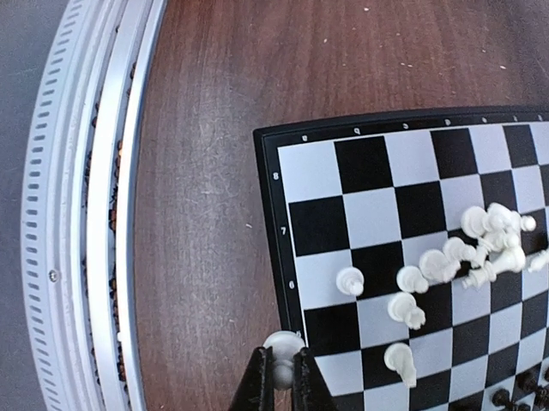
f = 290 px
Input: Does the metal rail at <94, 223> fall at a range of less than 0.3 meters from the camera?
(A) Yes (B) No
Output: A
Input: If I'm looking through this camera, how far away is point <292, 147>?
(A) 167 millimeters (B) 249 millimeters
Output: A
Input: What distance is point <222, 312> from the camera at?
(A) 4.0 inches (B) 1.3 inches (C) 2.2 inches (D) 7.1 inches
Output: D
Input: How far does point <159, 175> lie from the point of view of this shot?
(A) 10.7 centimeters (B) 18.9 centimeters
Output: B
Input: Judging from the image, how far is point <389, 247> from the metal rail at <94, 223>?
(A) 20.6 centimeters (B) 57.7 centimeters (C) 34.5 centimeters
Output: A
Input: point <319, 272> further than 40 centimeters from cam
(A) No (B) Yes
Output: A
